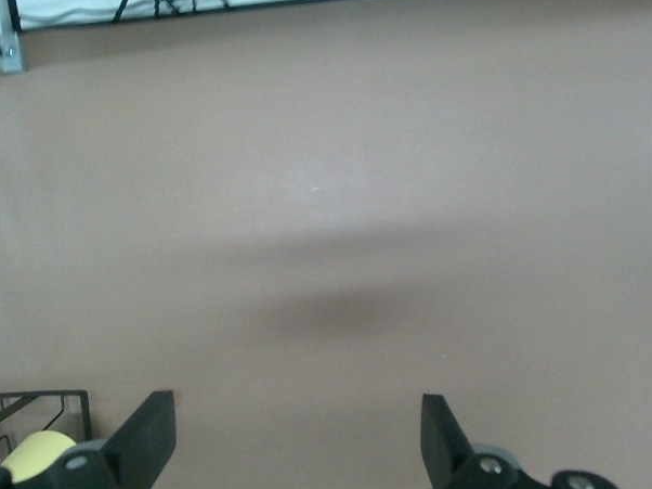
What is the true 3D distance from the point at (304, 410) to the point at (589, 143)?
Around 475mm
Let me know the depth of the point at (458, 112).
Around 491mm
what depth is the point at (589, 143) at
Around 490mm
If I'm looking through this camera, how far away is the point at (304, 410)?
Around 529mm
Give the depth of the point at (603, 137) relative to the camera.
Around 489mm
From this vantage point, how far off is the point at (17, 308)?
Around 527mm
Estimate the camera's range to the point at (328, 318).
Around 518mm
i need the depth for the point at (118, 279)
Around 521mm
